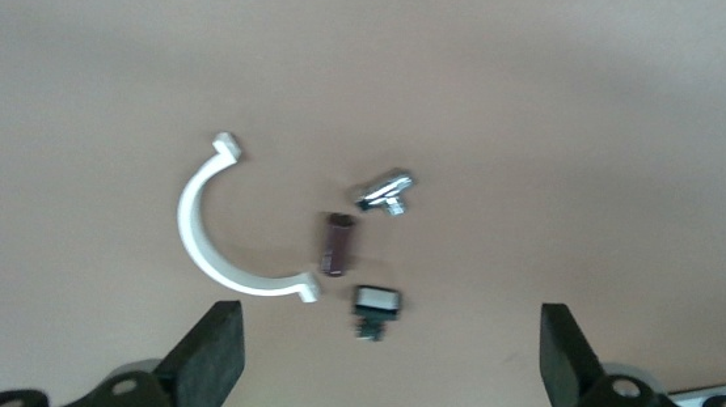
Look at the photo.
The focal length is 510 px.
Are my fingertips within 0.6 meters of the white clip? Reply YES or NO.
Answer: YES
